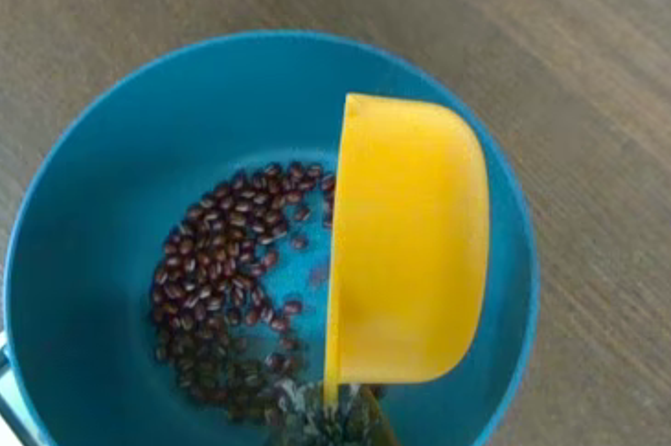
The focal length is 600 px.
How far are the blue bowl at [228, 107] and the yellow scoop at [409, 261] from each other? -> around 16.4 cm
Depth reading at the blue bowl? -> around 24.0 cm
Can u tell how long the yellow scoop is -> around 4.8 cm
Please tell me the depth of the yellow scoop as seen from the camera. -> around 9.3 cm
